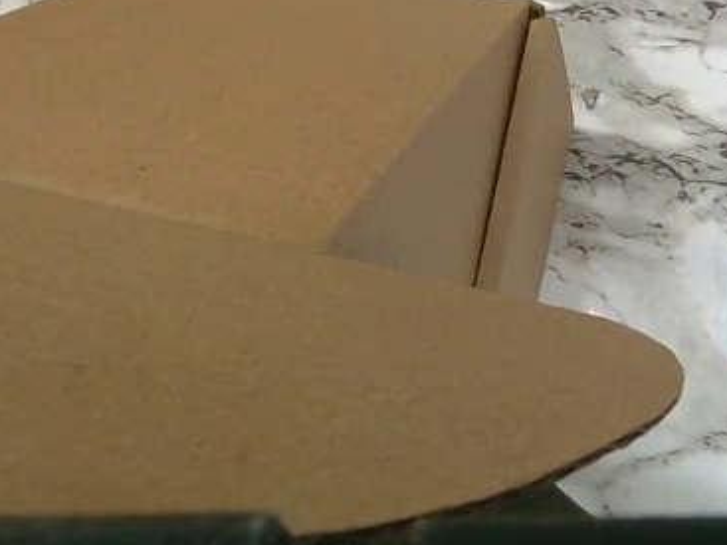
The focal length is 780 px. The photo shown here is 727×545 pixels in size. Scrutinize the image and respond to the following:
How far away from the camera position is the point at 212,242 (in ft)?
0.313

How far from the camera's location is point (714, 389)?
19.0 cm

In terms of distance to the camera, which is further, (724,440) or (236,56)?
(724,440)

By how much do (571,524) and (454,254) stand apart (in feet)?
0.361

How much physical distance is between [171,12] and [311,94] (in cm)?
5.5

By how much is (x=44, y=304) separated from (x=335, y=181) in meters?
0.040

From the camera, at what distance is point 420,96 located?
0.129 metres

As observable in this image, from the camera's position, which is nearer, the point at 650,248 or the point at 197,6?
the point at 197,6

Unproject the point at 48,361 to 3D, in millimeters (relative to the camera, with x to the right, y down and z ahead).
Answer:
(-30, 9, 79)

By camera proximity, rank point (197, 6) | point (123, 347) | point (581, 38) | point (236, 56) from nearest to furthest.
point (123, 347), point (236, 56), point (197, 6), point (581, 38)

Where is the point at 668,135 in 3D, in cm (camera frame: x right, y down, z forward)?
(8.5, -3.8, 20.8)

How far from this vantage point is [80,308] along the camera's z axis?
3.39 inches

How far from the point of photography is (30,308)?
3.41 inches

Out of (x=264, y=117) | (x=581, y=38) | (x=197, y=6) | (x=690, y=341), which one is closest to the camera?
(x=264, y=117)

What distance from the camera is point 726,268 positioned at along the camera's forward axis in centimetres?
19.5

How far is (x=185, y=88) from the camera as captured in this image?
13.5 cm

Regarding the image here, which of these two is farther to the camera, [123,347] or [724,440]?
[724,440]

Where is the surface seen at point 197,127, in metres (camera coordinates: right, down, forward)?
(-0.025, -0.022, 0.122)

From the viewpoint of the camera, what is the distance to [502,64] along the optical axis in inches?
6.00

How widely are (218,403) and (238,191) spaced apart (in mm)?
41

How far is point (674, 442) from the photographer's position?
0.191 meters

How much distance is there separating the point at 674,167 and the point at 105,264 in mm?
163

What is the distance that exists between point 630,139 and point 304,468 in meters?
0.175
